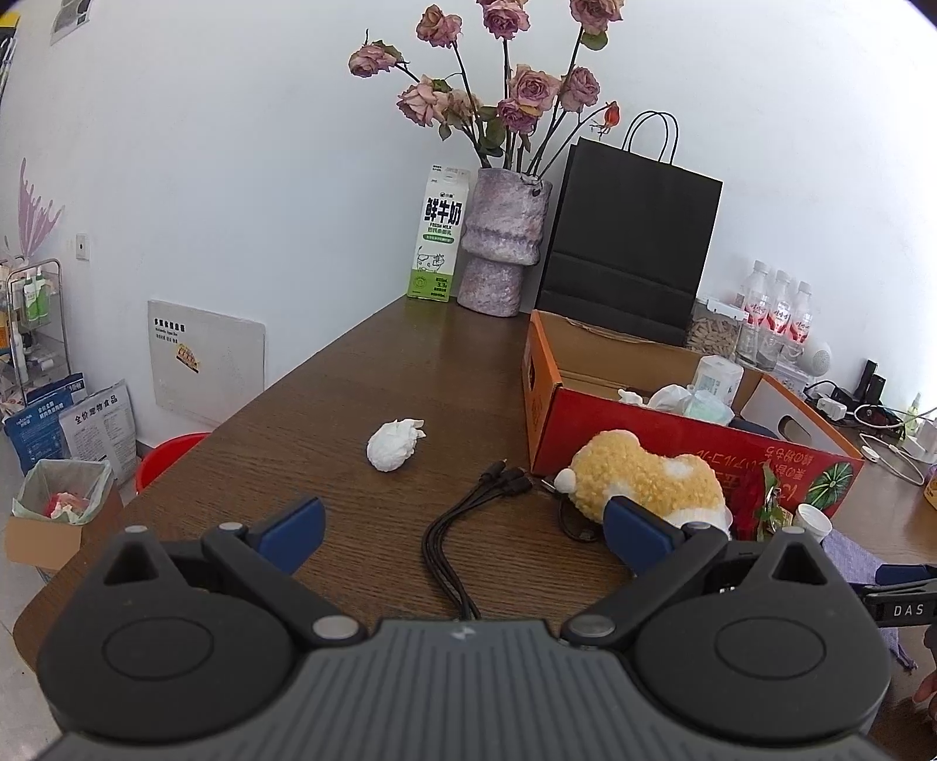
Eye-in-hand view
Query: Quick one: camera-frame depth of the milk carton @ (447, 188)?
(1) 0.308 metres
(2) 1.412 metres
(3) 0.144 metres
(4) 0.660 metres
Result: 4
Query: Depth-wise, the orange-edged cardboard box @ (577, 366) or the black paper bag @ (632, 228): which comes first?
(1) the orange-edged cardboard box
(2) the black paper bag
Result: 1
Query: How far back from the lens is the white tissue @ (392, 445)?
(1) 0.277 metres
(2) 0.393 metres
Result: 1
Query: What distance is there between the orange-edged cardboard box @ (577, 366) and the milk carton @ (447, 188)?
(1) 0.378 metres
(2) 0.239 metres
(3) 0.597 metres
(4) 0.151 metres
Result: 1
